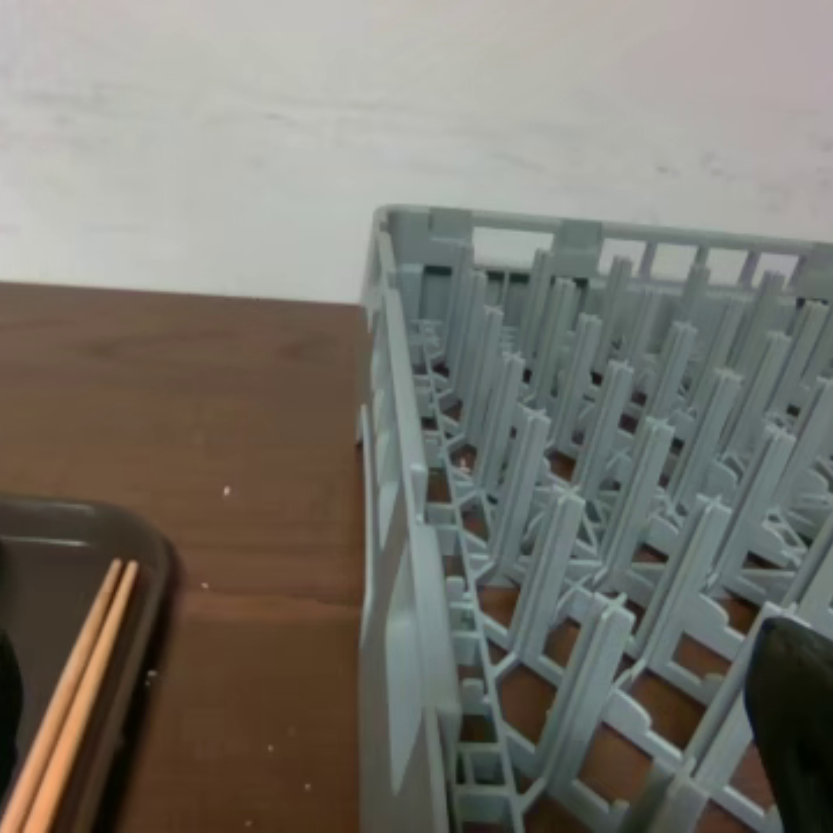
(1) Lateral shift needed to align the end effector with the wooden chopstick at pixel (82, 649), in inches?
Solution: 4.3 inches left
(2) Compute the distance along the gripper's forward axis from the finger tips to the brown serving tray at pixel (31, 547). Measure in inches.
Solution: 8.4 inches
(3) 10 inches forward along the gripper axis — would that still leave it short of the wooden chopstick at pixel (82, 649)?
Solution: No
